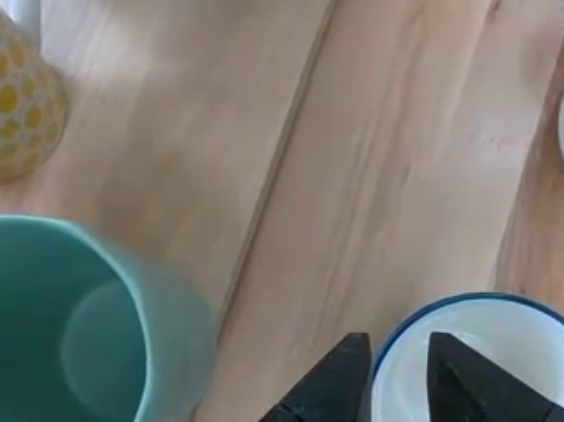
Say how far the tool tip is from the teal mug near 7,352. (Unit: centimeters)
17.2 cm
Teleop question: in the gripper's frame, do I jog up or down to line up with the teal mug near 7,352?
down
